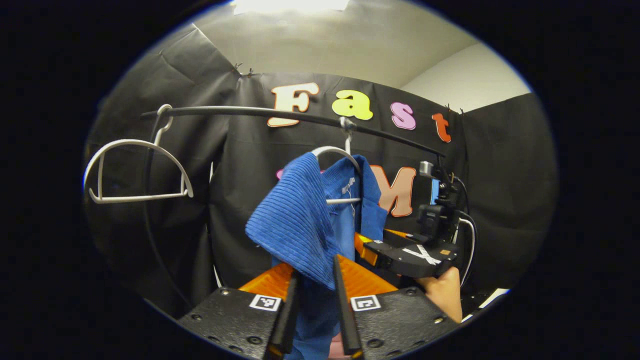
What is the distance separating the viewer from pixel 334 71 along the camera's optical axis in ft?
6.044

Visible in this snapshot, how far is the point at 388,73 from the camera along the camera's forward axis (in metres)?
1.722

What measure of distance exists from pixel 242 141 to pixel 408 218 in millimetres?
963

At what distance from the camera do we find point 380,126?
0.775 metres

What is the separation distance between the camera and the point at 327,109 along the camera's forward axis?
2.503ft

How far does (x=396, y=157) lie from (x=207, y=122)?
938mm

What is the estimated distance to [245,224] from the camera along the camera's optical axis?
0.648m

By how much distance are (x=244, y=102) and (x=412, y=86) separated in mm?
2413

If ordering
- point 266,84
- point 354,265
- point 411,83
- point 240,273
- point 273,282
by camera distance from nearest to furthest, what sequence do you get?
1. point 273,282
2. point 354,265
3. point 240,273
4. point 266,84
5. point 411,83

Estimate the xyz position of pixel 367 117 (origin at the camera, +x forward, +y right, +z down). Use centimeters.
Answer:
(77.3, 26.3, -39.9)

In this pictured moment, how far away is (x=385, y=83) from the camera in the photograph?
1.989 metres

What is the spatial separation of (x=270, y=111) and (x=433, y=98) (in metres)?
2.109

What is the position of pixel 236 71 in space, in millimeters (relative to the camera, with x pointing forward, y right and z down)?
(691, -539, -822)

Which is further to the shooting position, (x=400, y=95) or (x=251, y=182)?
(x=400, y=95)

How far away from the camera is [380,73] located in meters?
1.758

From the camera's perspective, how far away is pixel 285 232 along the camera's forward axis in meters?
0.106

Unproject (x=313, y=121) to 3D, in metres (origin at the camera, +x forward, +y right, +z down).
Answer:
(0.279, -0.010, -0.130)

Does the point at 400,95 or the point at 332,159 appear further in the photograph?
the point at 400,95

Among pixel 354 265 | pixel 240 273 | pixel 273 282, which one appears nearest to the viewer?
pixel 273 282

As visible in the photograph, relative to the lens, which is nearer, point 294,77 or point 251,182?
point 251,182

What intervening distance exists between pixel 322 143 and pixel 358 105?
1.145 feet

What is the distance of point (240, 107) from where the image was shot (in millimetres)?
220

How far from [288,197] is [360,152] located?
2.222ft
